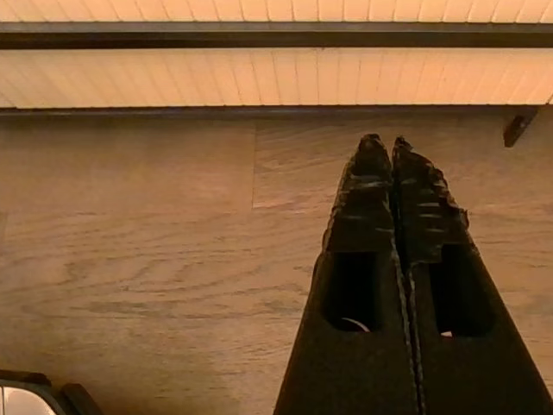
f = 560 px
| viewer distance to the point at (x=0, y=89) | 58.8 cm |
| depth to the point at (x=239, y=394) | 63.4 cm |
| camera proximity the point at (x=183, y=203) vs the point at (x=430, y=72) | The point at (x=430, y=72) |
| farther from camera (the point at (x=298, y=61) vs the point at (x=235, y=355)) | The point at (x=235, y=355) |
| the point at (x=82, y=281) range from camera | 69.8 cm |
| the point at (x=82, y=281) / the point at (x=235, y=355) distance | 20.8 cm |
